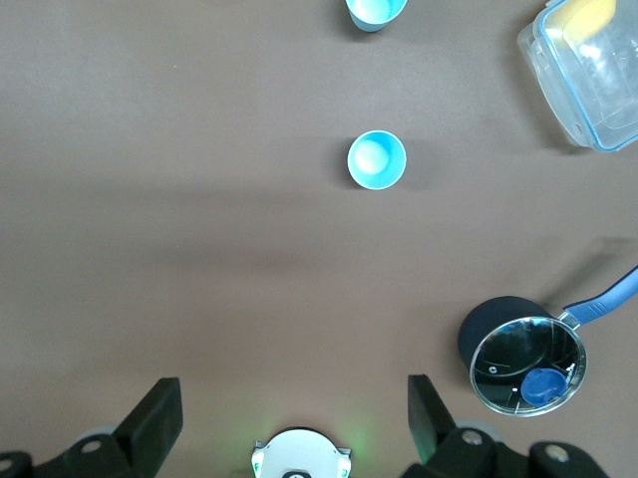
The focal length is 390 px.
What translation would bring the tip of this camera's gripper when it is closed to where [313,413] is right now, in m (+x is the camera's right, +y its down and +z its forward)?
(-0.004, 0.263, 0.552)

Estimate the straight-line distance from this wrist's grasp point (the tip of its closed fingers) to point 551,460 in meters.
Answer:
0.098

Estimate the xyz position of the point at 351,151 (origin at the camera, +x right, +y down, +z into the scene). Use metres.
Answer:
(0.043, -0.128, 0.555)

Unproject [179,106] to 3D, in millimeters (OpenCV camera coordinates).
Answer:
(-215, -204, 582)

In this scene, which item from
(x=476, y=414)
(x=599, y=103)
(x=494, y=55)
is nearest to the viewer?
(x=599, y=103)

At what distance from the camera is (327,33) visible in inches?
21.49

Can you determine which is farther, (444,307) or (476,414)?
(476,414)

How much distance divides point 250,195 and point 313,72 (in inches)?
8.19

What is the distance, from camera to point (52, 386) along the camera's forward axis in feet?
2.387

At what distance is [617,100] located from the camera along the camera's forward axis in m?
0.497

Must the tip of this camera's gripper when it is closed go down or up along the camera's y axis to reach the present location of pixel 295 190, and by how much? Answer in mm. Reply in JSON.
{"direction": "up", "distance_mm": 138}

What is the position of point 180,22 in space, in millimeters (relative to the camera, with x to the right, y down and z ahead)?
(-203, -315, 551)

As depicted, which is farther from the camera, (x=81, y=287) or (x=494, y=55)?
(x=81, y=287)

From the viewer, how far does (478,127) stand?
57.1 cm

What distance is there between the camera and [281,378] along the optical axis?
698 millimetres

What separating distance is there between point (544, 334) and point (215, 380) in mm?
557

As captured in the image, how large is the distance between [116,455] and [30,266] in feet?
2.364

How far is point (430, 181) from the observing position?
1.953 feet

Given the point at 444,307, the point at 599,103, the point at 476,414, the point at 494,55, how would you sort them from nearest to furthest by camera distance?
1. the point at 599,103
2. the point at 494,55
3. the point at 444,307
4. the point at 476,414

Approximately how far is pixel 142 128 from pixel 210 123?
0.109m

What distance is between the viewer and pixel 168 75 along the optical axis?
0.570m

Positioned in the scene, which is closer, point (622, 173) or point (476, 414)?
point (622, 173)

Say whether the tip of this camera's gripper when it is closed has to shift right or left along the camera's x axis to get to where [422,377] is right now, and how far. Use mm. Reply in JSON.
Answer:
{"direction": "right", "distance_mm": 47}

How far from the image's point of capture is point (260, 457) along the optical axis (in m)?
0.709

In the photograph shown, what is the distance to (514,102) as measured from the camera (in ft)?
1.833

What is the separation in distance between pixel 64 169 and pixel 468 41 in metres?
0.648

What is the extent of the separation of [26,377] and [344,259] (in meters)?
0.646
